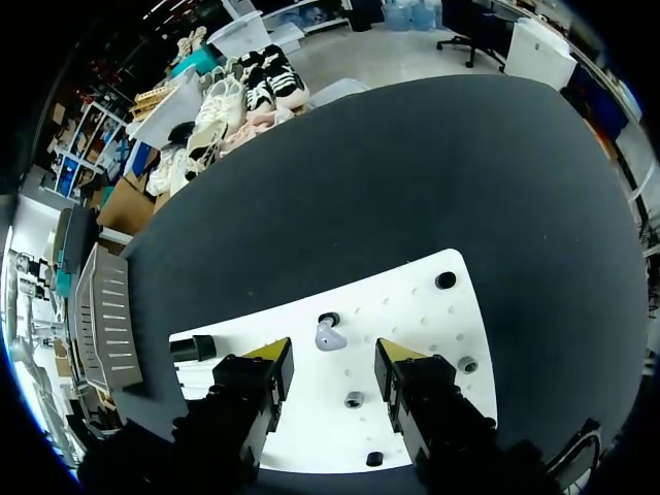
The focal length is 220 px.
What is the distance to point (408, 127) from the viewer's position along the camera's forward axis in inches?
6.63

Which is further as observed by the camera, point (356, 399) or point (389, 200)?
point (389, 200)

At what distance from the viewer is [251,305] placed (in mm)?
173

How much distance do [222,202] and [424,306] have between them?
21.5 centimetres

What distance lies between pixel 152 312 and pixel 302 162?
0.910ft

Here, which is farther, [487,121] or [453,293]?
[487,121]

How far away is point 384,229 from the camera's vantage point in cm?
15.7

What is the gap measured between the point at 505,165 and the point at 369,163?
12.9cm

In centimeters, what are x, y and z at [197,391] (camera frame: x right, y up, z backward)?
(-14.3, -13.9, -16.3)

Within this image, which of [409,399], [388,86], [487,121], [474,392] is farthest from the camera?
[388,86]

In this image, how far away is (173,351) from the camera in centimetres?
14.8

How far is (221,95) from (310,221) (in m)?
0.77

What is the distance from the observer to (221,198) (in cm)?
20.9

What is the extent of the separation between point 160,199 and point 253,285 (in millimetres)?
830

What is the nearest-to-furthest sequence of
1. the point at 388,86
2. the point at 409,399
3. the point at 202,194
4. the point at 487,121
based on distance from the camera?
the point at 409,399 < the point at 487,121 < the point at 388,86 < the point at 202,194

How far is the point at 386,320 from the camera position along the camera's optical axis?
0.446 ft

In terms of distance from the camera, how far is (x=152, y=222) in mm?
252

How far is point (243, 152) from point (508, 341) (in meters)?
0.32

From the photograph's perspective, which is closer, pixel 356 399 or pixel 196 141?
pixel 356 399

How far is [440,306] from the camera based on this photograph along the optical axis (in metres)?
0.13

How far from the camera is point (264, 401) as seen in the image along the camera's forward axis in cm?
6.3

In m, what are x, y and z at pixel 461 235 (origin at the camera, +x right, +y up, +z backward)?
(0.094, 0.017, -0.141)

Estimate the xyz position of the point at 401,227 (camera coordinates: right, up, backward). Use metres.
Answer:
(0.049, 0.023, -0.154)
